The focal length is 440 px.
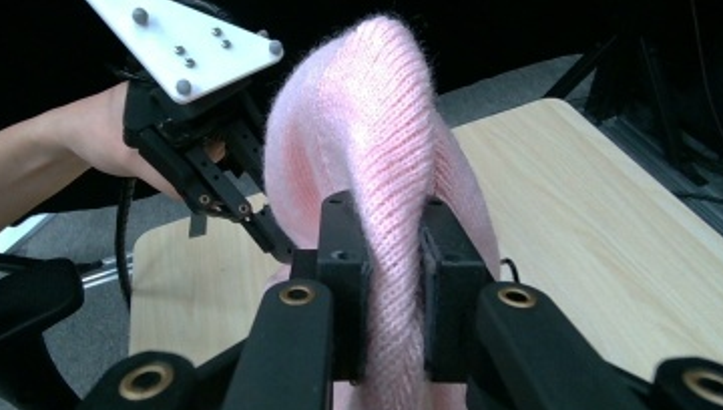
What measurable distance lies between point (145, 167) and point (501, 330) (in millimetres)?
236

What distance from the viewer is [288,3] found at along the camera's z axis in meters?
1.034

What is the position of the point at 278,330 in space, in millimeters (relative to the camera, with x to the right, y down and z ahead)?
(-12, 18, 61)

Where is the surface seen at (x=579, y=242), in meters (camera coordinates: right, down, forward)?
(0.221, 0.037, 0.457)

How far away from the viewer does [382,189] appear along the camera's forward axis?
8.9cm

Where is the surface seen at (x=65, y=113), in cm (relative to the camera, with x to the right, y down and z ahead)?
(-18.8, -5.8, 26.3)

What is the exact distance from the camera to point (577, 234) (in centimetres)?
46.3

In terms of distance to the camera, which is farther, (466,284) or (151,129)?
(151,129)

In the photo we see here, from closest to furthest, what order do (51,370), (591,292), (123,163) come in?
1. (123,163)
2. (591,292)
3. (51,370)

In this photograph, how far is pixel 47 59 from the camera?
94.5 centimetres

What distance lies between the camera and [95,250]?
1381 millimetres

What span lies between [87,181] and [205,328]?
3.236 feet

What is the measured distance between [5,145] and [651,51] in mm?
1529

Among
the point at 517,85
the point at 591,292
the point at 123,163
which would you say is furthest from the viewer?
the point at 517,85

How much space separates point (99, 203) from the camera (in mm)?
1266

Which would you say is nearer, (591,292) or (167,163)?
(167,163)

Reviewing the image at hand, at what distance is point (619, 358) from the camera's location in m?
0.384

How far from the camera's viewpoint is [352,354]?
82mm

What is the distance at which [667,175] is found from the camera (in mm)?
1332

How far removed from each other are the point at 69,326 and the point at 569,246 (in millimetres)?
1352

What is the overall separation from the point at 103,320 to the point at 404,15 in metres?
1.207

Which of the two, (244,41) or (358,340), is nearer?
(358,340)

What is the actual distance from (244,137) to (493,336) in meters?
0.219
